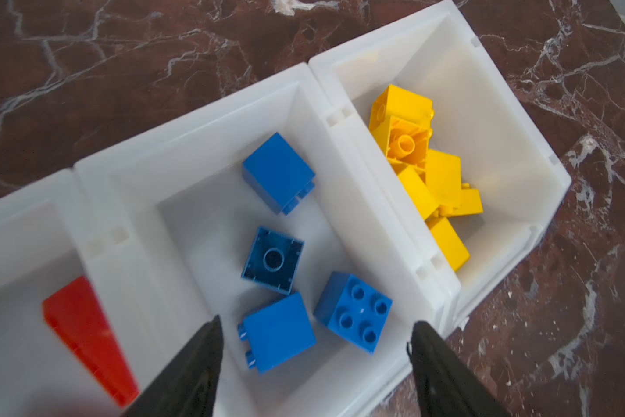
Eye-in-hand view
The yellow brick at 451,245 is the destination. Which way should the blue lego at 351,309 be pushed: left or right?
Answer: Right.
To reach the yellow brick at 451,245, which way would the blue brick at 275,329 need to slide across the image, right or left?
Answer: Right.
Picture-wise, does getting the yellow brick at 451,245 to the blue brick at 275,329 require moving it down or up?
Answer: Down.
